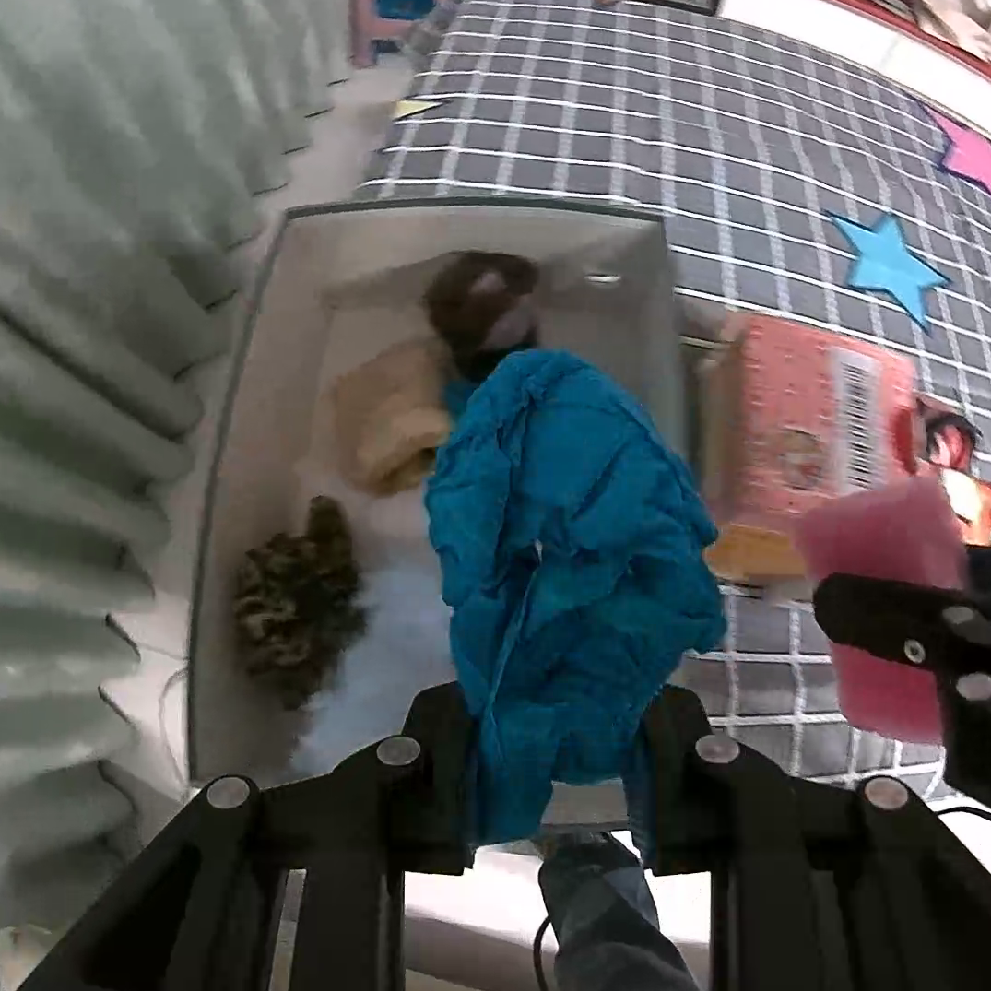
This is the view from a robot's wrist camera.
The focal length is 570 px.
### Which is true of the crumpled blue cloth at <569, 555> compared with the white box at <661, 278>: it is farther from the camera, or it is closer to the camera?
closer

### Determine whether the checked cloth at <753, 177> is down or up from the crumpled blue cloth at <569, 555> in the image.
up

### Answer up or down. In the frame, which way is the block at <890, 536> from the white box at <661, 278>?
down

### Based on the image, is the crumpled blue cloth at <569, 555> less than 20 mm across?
no

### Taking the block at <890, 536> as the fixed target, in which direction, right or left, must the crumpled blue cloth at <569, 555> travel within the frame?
right

